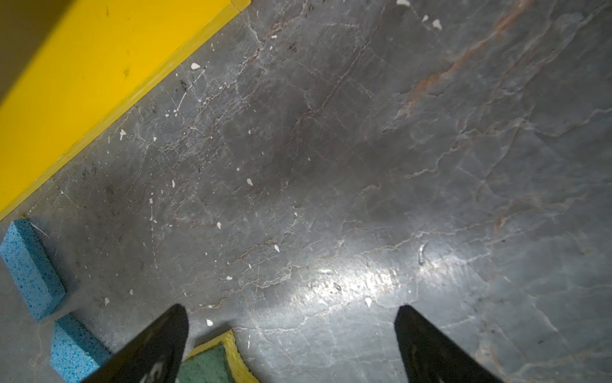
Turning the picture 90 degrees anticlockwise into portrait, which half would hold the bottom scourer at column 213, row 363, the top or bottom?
bottom
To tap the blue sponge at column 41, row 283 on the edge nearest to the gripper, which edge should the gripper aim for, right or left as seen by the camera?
right
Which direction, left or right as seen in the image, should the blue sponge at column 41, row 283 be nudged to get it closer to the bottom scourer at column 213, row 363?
right
